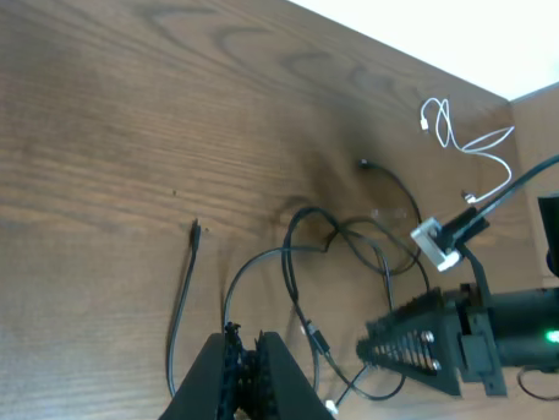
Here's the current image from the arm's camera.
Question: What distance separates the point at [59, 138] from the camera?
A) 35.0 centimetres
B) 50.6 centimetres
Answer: A)

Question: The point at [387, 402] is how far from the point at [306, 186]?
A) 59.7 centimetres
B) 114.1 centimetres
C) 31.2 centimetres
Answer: C)

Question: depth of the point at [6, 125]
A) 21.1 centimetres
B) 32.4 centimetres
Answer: B)

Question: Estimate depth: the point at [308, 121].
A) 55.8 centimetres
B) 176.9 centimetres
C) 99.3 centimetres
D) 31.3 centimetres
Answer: A)

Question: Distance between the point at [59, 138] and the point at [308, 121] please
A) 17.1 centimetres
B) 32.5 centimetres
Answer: B)

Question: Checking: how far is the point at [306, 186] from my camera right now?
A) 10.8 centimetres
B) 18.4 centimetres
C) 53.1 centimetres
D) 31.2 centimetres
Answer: C)

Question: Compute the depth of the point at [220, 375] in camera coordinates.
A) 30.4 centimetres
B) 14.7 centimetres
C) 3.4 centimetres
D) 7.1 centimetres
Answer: D)

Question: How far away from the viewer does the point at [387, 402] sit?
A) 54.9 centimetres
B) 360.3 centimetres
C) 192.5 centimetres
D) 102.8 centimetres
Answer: A)

